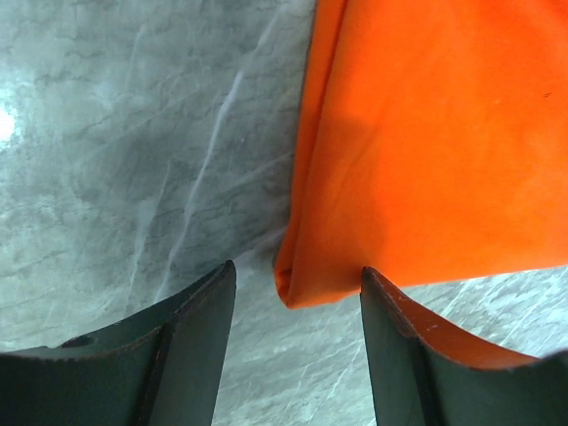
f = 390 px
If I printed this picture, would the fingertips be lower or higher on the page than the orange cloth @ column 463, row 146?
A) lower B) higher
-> A)
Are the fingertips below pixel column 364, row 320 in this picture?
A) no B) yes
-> A)
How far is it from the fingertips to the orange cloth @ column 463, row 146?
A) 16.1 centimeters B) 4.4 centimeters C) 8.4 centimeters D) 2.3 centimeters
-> C)
